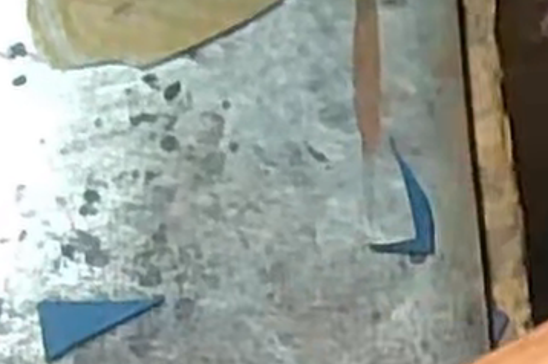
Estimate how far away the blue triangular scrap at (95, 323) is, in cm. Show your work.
Edge pixels: (36, 307), (161, 303)
Actual size: about 5.7 cm
Size in the image = sqrt((161 - 36)^2 + (307 - 303)^2) = 125 px
Focal length: about 1130 px
Distance = focal length * actual size / size in the image = 1130 * 5.7 / 125 = 51.5 cm
